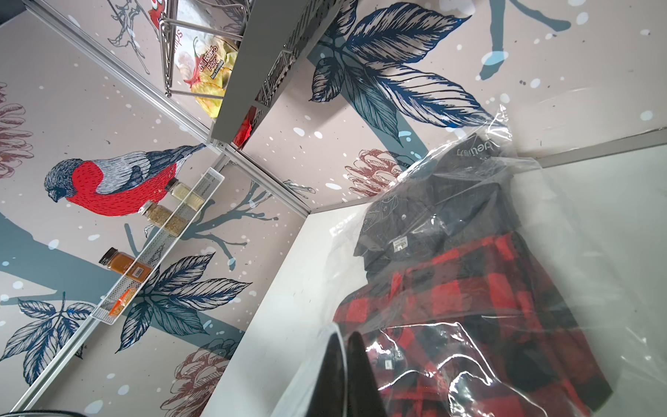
(1) Determine the additional camera distance of point 172,206 over point 469,117. (in mm)
Solution: 358 millimetres.
(2) Depth of point 341,218 from the viewer? (in mm)
Solution: 730 millimetres.
(3) point 375,101 vs point 439,59, which is further away
Solution: Point 375,101.
